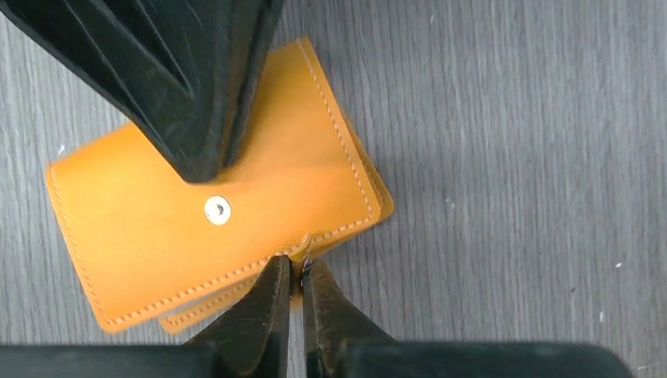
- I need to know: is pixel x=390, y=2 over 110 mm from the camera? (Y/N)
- Y
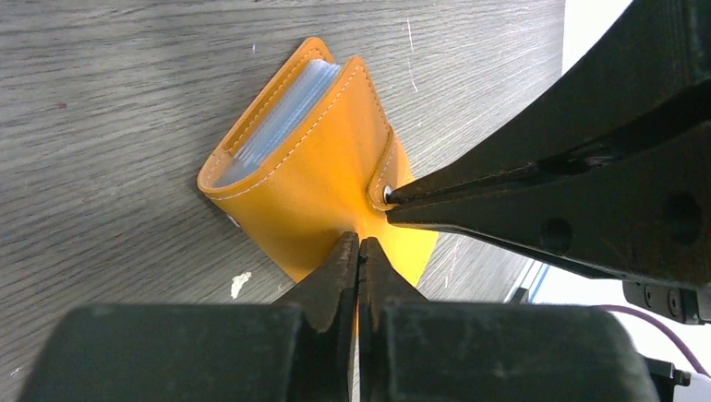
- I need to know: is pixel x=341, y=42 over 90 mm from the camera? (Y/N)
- Y
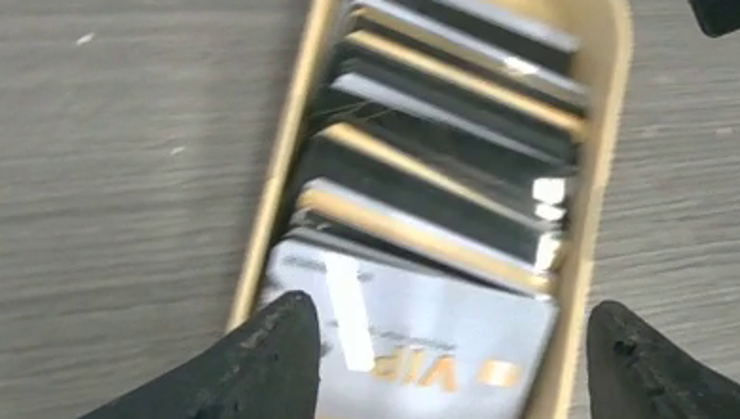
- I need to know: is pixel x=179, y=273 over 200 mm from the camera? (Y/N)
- Y
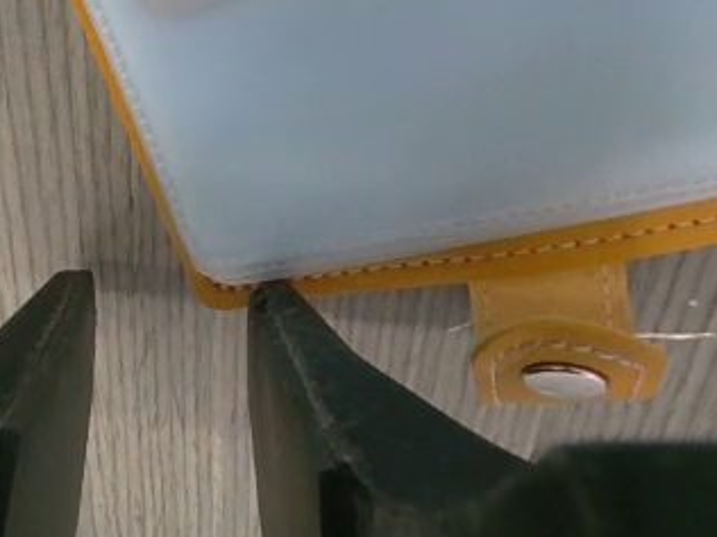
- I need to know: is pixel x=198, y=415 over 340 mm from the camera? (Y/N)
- N
